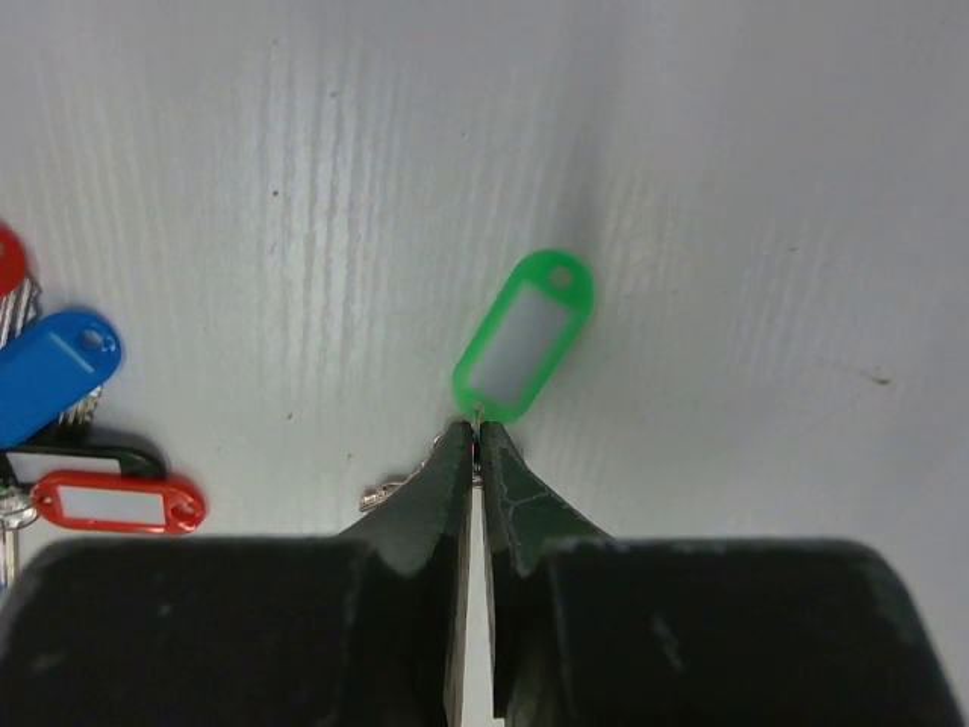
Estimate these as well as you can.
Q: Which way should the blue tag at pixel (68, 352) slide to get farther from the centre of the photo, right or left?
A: left
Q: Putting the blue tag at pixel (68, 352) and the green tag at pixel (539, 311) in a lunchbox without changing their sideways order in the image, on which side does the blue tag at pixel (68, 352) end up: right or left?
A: left
